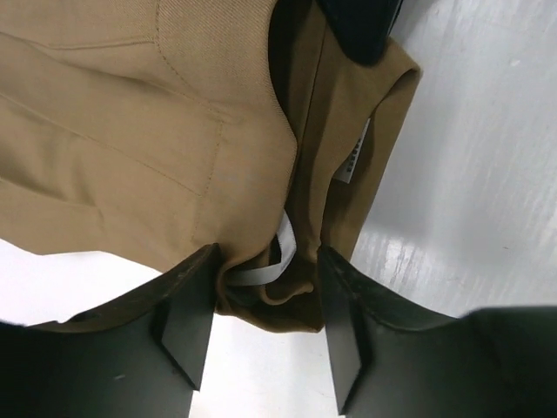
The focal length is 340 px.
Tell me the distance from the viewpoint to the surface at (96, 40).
Around 0.142m.

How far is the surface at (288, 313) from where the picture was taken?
Somewhere near 0.163m.

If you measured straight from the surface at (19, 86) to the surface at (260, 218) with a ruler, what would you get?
Approximately 0.194m.

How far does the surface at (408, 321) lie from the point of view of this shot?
Estimated at 0.068m.

